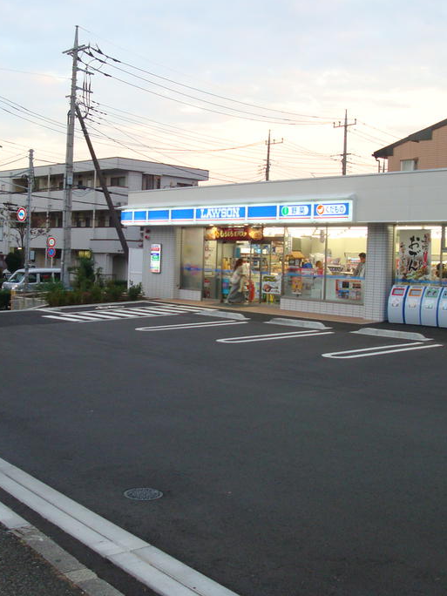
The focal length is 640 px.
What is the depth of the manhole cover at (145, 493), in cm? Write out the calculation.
Endpoints: (123, 494), (162, 494)
True size: about 35.9 cm
Apparent size = 162 - 123 = 39 px
Distance = focal length * true size / apparent size = 640 * 35.9 / 39 = 589.1 cm
